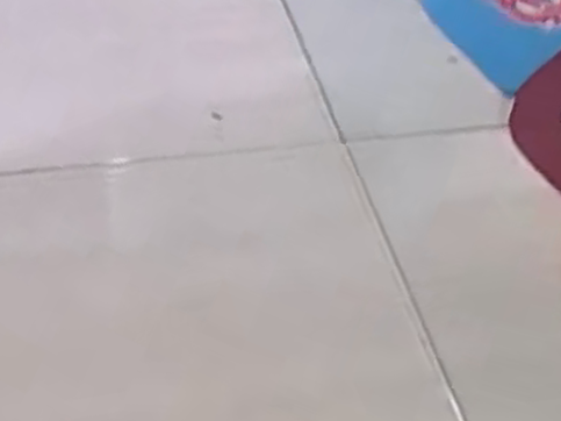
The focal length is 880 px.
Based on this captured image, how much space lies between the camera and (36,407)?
0.58m

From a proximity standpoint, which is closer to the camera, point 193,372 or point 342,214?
point 193,372

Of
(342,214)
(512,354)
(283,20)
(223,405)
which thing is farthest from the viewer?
(283,20)

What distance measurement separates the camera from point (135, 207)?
0.71m

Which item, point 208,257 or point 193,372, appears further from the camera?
point 208,257

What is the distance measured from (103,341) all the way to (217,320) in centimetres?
8.4

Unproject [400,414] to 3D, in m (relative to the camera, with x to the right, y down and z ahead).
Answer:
(0.077, 0.134, 0.599)

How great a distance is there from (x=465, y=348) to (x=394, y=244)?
10.6 centimetres

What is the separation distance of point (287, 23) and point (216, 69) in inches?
3.60

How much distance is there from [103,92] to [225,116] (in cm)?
17.0

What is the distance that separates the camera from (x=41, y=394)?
0.59m

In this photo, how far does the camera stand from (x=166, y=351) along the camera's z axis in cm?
62.6

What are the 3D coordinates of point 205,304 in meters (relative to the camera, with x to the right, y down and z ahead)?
(-0.057, 0.070, 0.656)

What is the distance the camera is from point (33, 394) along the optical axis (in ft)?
1.92

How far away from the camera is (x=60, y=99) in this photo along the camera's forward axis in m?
0.91

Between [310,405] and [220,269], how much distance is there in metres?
0.13

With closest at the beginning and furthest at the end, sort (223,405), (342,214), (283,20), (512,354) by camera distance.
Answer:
(223,405)
(512,354)
(342,214)
(283,20)

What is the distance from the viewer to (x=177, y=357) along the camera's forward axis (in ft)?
2.04

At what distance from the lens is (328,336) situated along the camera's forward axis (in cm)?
64.1

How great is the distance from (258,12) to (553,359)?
1.410ft

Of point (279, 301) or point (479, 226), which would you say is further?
point (479, 226)

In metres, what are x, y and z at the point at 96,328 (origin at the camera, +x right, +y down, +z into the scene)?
(-0.133, 0.086, 0.631)

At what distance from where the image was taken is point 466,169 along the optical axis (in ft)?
2.51
